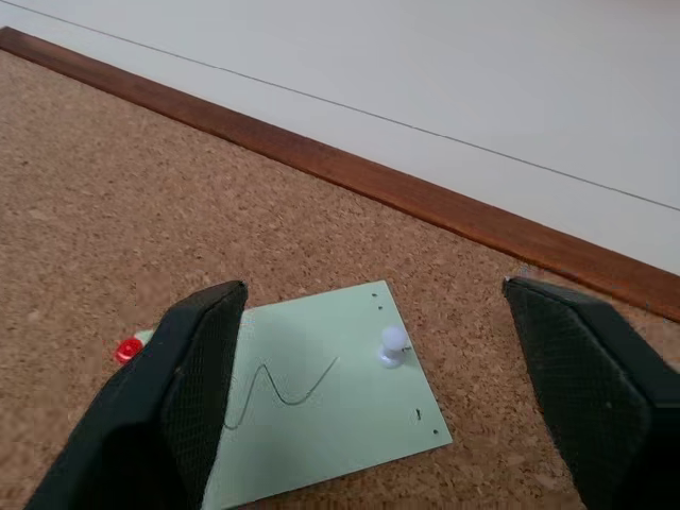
distance the green note @ x=330, y=398 and the spot at pixel x=490, y=462
40 millimetres.
distance the white-headed pin @ x=393, y=342 and the spot at pixel x=676, y=105
228 millimetres.
distance the spot at pixel x=408, y=302 and the spot at pixel x=82, y=224
115 millimetres.
